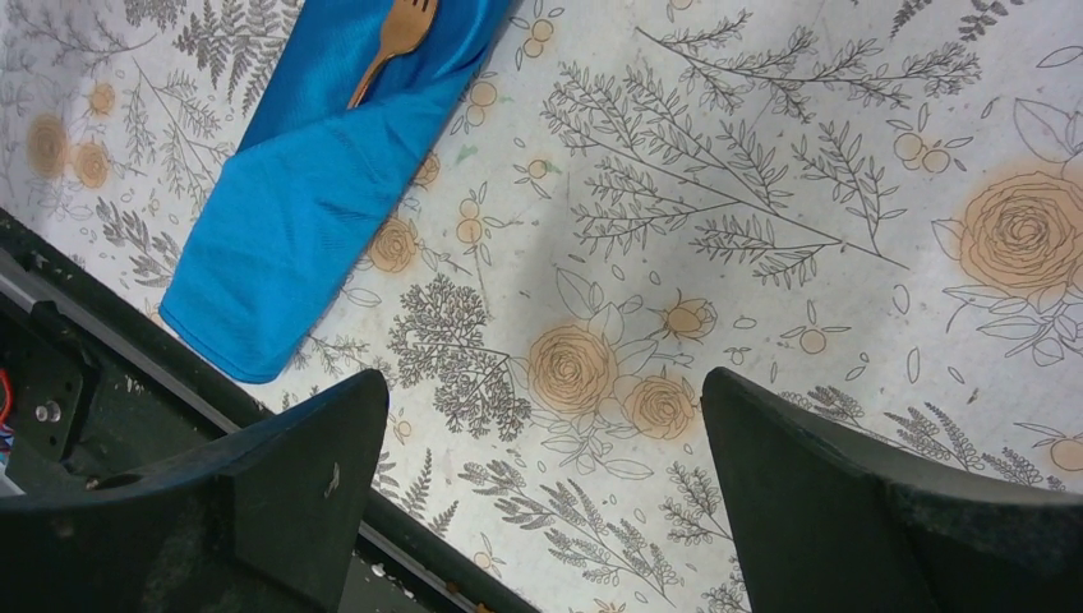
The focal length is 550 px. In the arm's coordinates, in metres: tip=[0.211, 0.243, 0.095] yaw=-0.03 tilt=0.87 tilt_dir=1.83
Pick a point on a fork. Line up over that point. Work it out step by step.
Fork: pixel (399, 32)
Spot straight below the gripper: (616, 345)
Gap right in the picture ≈ -0.093 m
Gap up in the picture ≈ 0.137 m
Picture right, in the arm's axes = (cos(yaw), sin(yaw)) = (cos(-0.03), sin(-0.03)) = (1.000, -0.030)
Picture up, in the arm's axes = (-sin(yaw), cos(yaw)) = (0.030, 1.000)
Move = gap right * picture right + gap up * picture up = -0.093 * (1.000, -0.030) + 0.137 * (0.030, 1.000) = (-0.089, 0.140) m
New position = tip + move = (0.211, 0.243) + (-0.089, 0.140) = (0.122, 0.383) m
Length of the move = sqrt((-0.089)^2 + 0.140^2) = 0.166 m
Lined up to begin with (within 0.02 m)? 0.166 >= 0.02, so no
